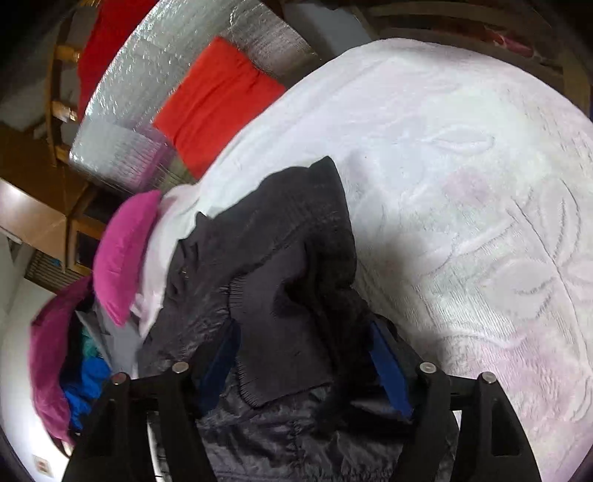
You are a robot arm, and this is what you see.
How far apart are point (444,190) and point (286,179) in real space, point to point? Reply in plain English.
Estimated: 0.146 m.
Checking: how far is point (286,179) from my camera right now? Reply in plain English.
It's roughly 0.215 m from the lens.
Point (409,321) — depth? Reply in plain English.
Estimated at 0.136 m.
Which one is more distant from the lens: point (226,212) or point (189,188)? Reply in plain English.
My answer is point (189,188).
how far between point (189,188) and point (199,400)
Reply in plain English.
Roughly 0.677 m in a straight line.
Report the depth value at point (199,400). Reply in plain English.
0.063 m.
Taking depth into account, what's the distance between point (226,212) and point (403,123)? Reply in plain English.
Just about 0.263 m.
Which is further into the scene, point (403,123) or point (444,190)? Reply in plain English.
Point (403,123) is the farther one.
